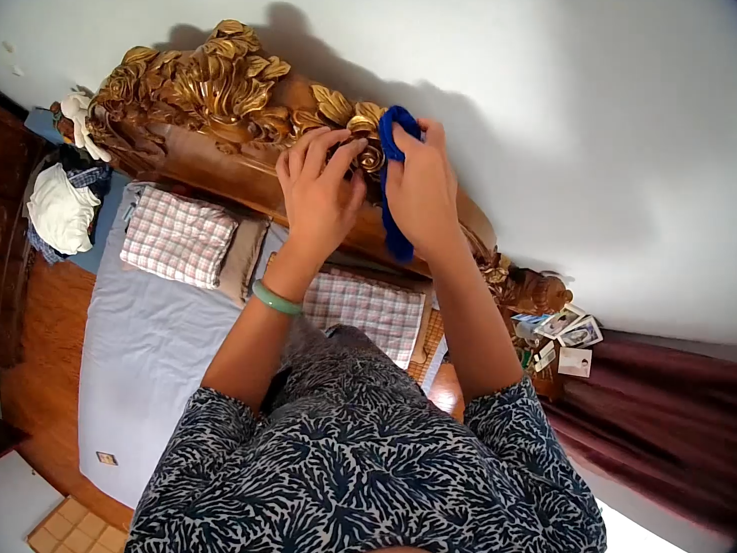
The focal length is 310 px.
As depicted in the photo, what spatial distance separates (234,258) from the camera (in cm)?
115.3

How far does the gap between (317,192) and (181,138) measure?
1.130 m

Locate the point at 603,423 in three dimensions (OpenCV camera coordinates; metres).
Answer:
(1.237, 0.772, 1.114)

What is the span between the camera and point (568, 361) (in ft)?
4.312

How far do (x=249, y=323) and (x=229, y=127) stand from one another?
10.04 inches

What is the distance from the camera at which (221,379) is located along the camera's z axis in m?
0.321

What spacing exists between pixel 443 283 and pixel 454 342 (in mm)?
82

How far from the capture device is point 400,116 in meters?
0.301

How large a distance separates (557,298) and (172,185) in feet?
5.435

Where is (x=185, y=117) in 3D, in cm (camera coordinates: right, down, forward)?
(-30.0, -26.2, 39.0)

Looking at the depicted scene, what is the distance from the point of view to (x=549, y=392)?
1.397 m

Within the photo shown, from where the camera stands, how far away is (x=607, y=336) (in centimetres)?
139.0

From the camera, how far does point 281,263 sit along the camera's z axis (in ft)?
1.078

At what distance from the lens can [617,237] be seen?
0.759m

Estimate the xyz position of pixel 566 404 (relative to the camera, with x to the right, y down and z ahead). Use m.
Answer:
(1.094, 0.702, 1.321)

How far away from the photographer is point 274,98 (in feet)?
0.959
